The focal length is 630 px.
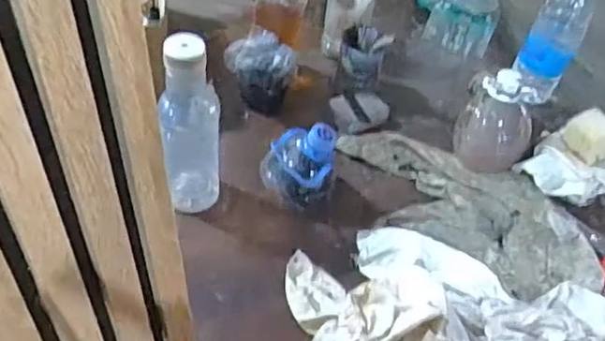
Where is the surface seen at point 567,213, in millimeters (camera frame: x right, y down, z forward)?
(325, 52, 779)

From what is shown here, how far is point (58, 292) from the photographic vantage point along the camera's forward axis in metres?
0.338

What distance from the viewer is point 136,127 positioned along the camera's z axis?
12.53 inches

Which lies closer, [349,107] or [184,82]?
[184,82]

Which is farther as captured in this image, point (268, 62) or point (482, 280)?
point (268, 62)

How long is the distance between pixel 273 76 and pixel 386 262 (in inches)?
10.84

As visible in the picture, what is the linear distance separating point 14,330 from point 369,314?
0.366 m

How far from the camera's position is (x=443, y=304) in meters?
0.616

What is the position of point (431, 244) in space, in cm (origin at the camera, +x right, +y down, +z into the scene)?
(14.5, 8.3, 71.2)

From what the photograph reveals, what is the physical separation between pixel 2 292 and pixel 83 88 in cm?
11.0

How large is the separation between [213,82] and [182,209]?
0.721 feet

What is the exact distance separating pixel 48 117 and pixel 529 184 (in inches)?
24.94

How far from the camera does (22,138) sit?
0.905 feet

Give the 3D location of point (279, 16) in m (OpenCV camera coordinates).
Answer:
(-0.029, -0.198, 0.815)

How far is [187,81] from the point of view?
607 mm

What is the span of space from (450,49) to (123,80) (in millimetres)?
761

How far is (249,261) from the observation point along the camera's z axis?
683mm

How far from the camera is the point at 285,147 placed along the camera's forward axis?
0.721m

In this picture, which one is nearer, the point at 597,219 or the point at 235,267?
the point at 235,267

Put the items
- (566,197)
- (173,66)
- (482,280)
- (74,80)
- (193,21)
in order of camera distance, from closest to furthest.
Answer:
1. (74,80)
2. (173,66)
3. (482,280)
4. (566,197)
5. (193,21)

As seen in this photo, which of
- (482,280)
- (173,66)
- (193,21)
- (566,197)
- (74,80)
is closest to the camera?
(74,80)

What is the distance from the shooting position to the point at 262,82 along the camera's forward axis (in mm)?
799

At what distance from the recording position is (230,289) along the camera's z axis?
2.141 ft
